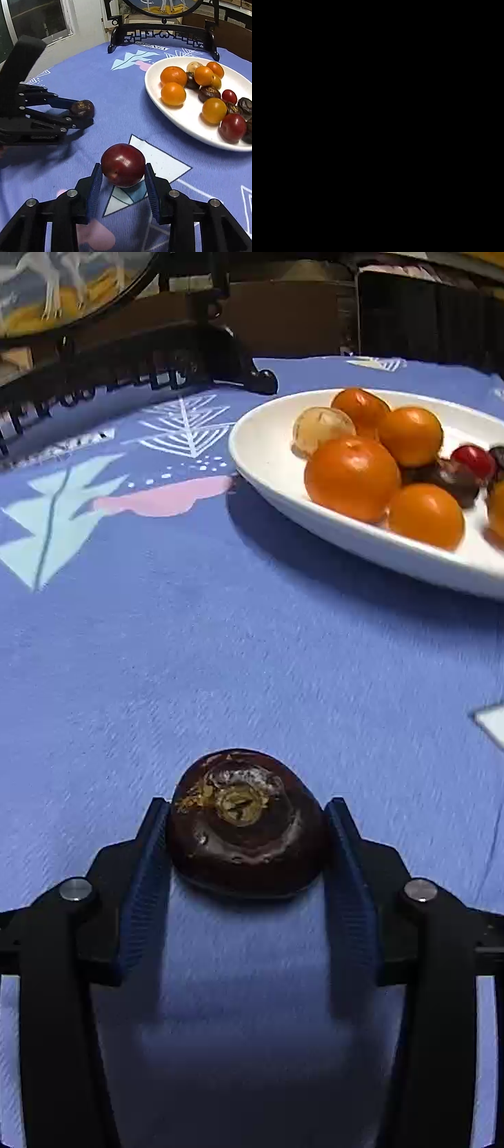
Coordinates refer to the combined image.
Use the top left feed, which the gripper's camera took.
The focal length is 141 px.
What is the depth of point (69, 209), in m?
0.062
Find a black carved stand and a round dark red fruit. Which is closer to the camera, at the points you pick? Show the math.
Black carved stand: at (161, 35), depth ≈ 40.8 cm
Round dark red fruit: at (122, 158), depth ≈ 11.3 cm
Compare the depths: 11.3 < 40.8
Closer to the camera: round dark red fruit
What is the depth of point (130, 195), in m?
0.138
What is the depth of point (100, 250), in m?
0.100
